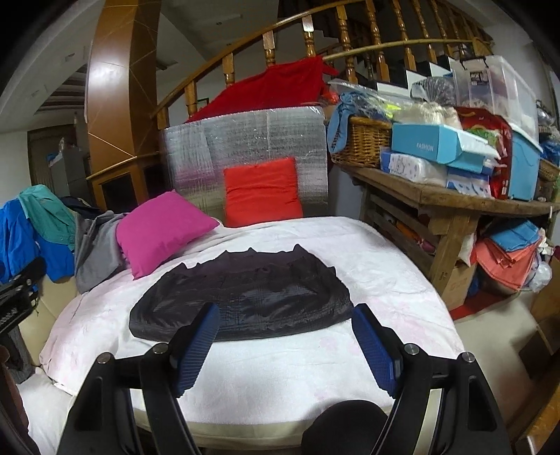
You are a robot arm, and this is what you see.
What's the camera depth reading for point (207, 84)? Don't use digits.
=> three thousand three hundred fifty-four millimetres
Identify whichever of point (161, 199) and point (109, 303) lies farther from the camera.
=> point (161, 199)
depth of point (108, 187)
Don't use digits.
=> nine hundred forty-four millimetres
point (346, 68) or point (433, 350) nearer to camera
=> point (433, 350)
